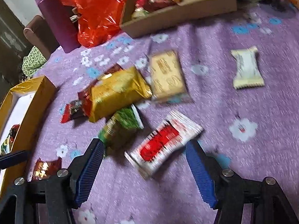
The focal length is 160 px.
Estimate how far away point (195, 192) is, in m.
0.111
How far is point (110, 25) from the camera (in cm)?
31.7
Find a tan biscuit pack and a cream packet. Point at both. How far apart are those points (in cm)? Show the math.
Tan biscuit pack: at (166, 75), depth ~ 18.6 cm
Cream packet: at (248, 67), depth ~ 14.0 cm
Offset across the image ~ 8.3 cm
Depth offset = 18.6 - 14.0 = 4.6 cm
Distance = sqrt(offset across the image**2 + depth offset**2) = sqrt(8.3**2 + 4.6**2) = 9.5 cm
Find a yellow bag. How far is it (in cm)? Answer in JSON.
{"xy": [117, 94], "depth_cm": 18.0}
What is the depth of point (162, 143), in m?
0.138
